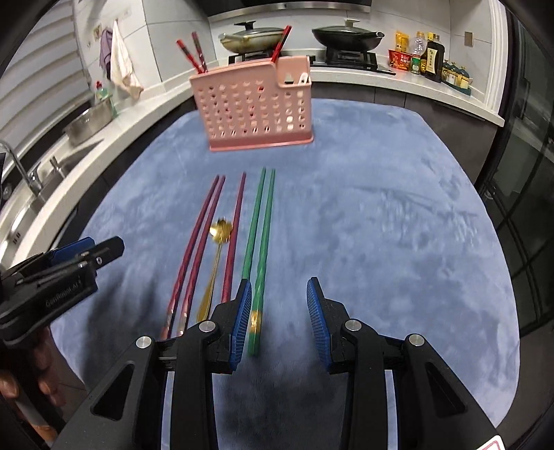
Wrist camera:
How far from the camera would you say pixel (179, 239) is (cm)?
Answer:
Approximately 24.2 cm
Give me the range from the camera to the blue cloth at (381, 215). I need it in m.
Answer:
Approximately 0.231 m
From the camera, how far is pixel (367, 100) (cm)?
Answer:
Approximately 60.8 cm
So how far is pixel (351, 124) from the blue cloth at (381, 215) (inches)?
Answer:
Approximately 9.8 in
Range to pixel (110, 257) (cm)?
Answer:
Approximately 13.5 cm
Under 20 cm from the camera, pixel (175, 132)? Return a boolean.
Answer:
False
